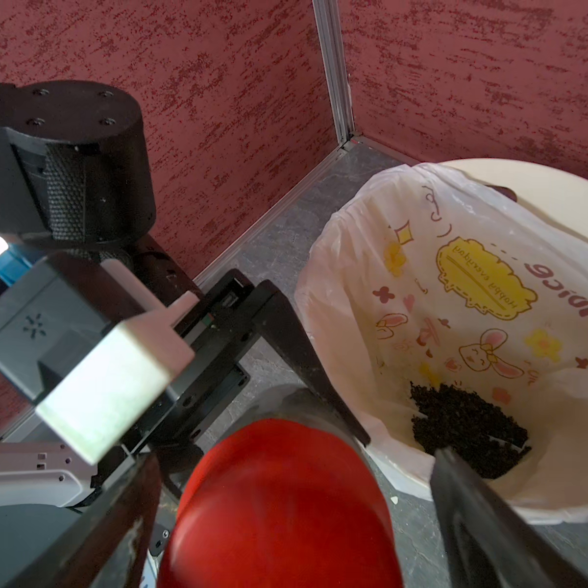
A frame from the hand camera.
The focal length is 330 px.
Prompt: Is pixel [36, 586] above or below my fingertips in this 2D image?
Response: below

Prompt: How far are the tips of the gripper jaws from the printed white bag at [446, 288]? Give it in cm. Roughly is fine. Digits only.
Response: 32

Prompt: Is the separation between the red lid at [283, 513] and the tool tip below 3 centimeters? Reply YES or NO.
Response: YES

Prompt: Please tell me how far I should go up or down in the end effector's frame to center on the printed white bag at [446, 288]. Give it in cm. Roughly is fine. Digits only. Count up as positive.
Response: -7

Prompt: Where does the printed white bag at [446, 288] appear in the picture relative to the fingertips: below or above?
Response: above

